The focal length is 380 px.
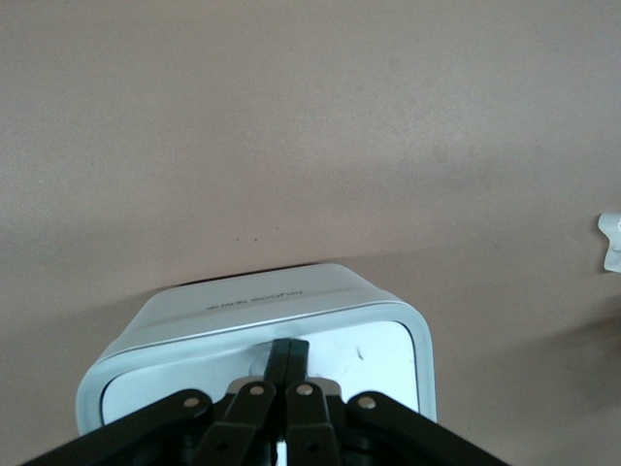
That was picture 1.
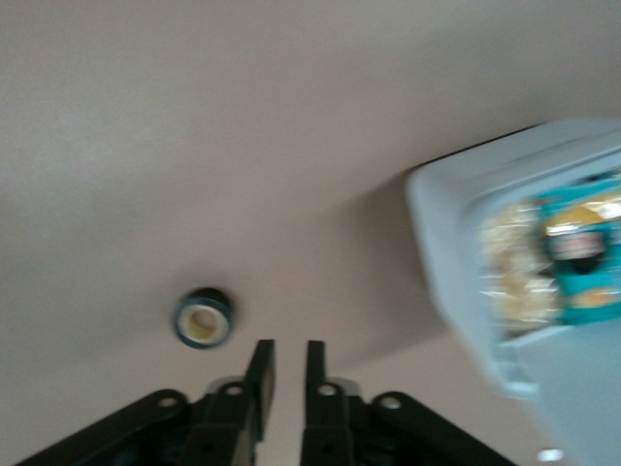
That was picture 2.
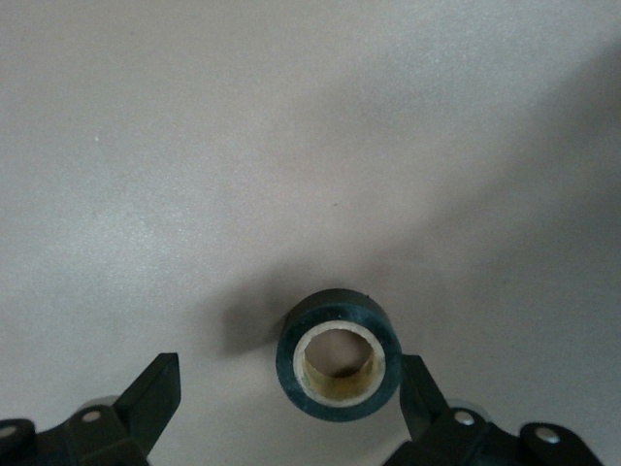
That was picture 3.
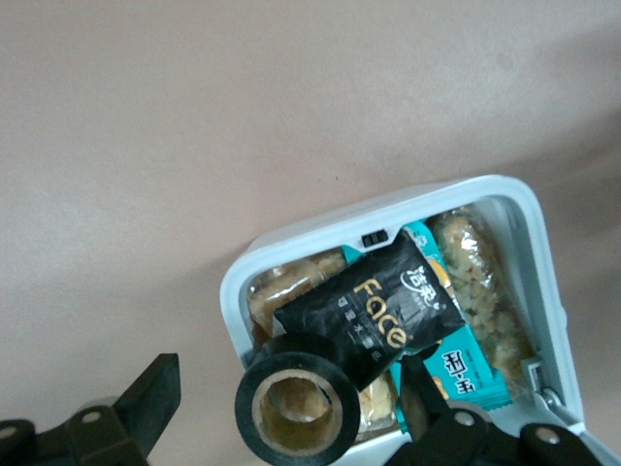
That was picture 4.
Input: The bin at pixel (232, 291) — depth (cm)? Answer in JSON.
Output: {"answer_cm": 15.9}
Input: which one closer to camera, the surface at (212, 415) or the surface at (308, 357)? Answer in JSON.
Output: {"answer": "surface at (308, 357)"}
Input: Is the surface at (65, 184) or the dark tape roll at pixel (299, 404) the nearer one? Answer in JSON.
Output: {"answer": "dark tape roll at pixel (299, 404)"}
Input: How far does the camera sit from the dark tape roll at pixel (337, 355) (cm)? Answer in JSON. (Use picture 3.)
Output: {"answer_cm": 16.7}
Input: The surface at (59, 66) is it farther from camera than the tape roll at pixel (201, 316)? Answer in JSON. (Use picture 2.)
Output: {"answer": false}
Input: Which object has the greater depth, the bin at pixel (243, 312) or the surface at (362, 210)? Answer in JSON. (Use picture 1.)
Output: {"answer": "surface at (362, 210)"}
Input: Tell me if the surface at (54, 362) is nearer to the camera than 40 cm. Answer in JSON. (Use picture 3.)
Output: {"answer": true}
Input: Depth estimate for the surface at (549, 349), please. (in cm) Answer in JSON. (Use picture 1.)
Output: {"answer_cm": 32.9}
